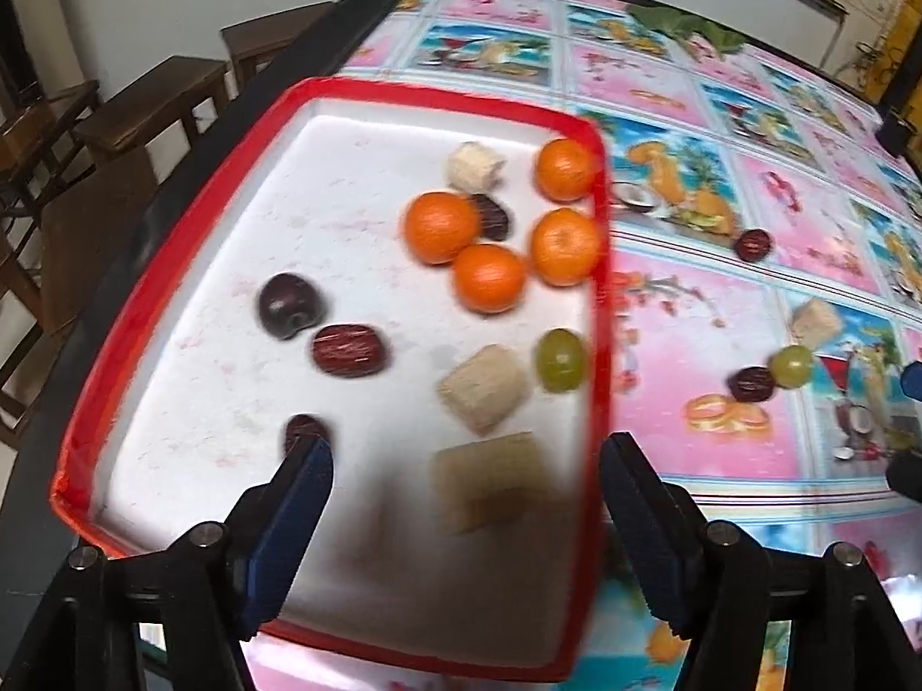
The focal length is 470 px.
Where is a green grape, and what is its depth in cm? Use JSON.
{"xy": [560, 359], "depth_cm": 18.3}
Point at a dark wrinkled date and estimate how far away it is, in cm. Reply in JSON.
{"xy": [342, 349], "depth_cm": 17.7}
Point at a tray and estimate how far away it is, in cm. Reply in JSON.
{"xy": [187, 400], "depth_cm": 17.6}
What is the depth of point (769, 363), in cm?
21.2
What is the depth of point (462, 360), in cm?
19.9
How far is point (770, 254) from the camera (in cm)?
26.5
